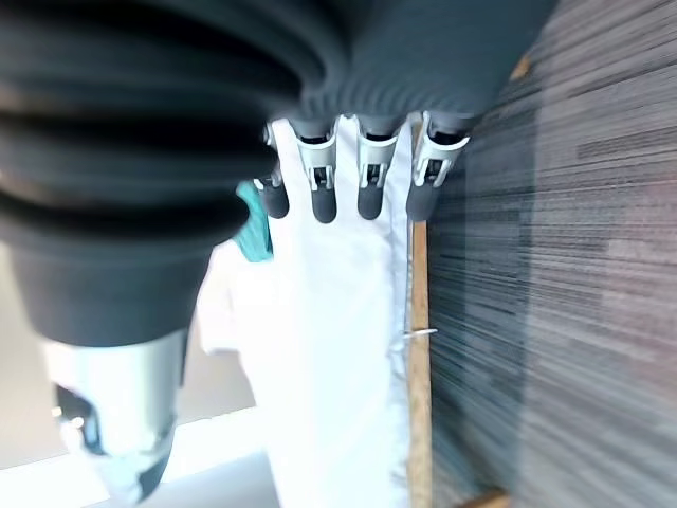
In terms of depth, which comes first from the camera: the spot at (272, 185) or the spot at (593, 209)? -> The spot at (272, 185)
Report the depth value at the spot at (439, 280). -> Approximately 111.8 centimetres
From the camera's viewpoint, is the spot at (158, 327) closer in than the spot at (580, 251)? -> Yes
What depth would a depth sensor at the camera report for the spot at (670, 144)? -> Approximately 53.5 centimetres
